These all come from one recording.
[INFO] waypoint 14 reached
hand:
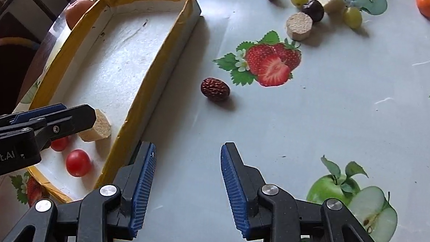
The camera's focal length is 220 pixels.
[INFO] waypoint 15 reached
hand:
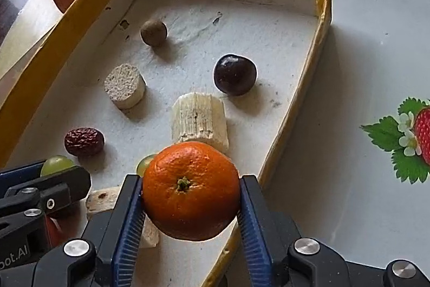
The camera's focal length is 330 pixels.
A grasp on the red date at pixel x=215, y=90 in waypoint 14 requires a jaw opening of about 3 cm.
